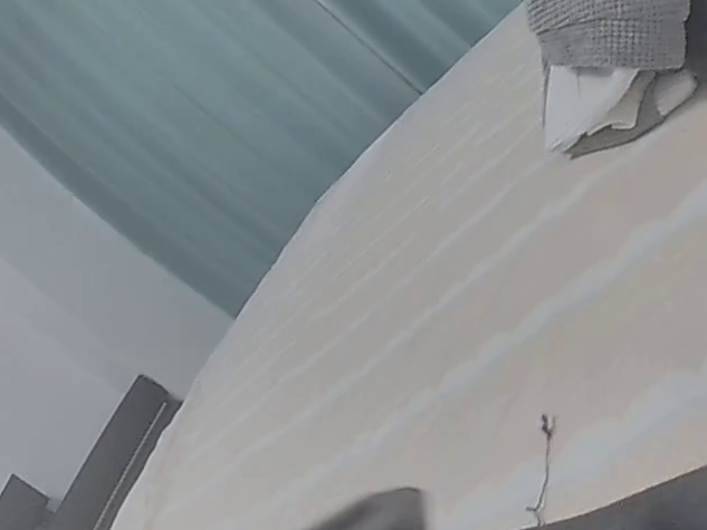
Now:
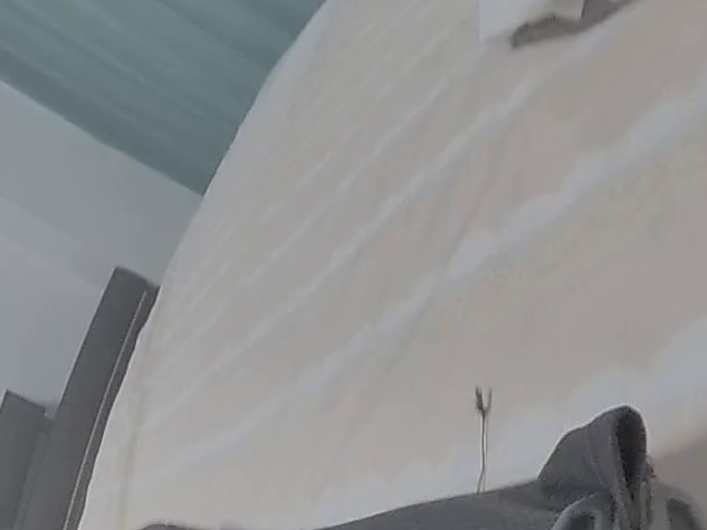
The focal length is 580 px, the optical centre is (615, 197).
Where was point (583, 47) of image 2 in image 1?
[635, 151]
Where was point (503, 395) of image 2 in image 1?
[567, 416]
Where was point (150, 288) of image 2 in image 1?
[171, 398]
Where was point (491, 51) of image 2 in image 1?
[555, 159]
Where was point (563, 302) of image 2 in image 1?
[623, 335]
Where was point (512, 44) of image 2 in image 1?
[571, 153]
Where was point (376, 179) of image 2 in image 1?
[439, 272]
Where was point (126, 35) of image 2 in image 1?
[181, 151]
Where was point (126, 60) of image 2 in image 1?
[177, 175]
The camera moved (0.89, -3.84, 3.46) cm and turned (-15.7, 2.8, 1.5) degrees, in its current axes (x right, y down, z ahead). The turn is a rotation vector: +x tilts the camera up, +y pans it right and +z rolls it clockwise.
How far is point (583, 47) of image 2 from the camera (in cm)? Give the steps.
In image 1: (635, 151)
Lens distortion: small
Corrected for the turn = (635, 151) rotated by (15.7, -2.8, -1.5) degrees = (603, -17)
Disparity in y = -17 - 47 = -64 px
Pixels from centre = -17 - 197 = -214 px
Depth = (focal length * move down - pixels from centre * move ahead) / disparity = (580 * (-3.84) - (-214) * 3.46) / (-64) = (-2227.2 - (-740.44)) / (-64) = -1486.76 / (-64) = 23.2 cm
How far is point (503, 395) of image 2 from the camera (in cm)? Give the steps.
In image 1: (567, 416)
Lens distortion: too large to triangulate
Depth: about 16.7 cm
